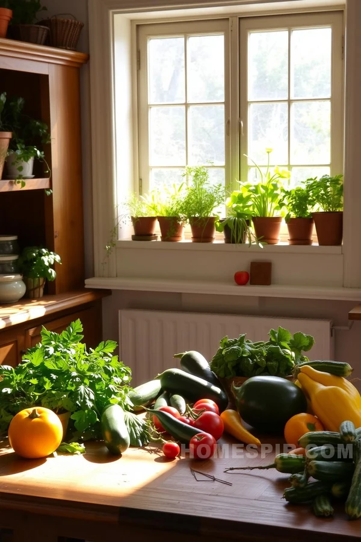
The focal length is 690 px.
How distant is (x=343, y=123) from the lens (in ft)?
12.5

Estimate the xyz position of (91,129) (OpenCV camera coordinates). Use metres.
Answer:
(-0.52, -0.82, 4.03)

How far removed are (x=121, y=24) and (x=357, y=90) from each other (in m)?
1.42

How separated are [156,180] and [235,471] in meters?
2.85

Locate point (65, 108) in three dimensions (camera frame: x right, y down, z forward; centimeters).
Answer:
(-65, -92, 391)

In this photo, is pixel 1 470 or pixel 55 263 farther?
pixel 55 263

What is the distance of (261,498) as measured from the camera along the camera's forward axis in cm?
142

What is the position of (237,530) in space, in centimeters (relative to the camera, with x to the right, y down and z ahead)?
(11, 49, 132)

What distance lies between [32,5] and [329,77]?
66.0 inches

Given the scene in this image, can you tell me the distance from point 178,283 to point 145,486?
94.9 inches

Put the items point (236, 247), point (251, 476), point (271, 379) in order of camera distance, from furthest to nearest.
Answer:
point (236, 247)
point (271, 379)
point (251, 476)

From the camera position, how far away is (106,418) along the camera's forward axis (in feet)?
5.62

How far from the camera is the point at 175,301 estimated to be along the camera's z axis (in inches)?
159

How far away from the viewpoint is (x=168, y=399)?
200 centimetres

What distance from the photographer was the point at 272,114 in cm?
394

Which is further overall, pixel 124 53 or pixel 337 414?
pixel 124 53

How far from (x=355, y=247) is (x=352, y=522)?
8.01ft

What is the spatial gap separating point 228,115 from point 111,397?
2.53m

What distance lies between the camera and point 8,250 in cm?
373

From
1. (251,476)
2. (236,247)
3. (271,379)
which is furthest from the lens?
(236,247)

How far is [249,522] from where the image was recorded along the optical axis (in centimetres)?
132

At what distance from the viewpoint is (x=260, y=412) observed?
1.80m
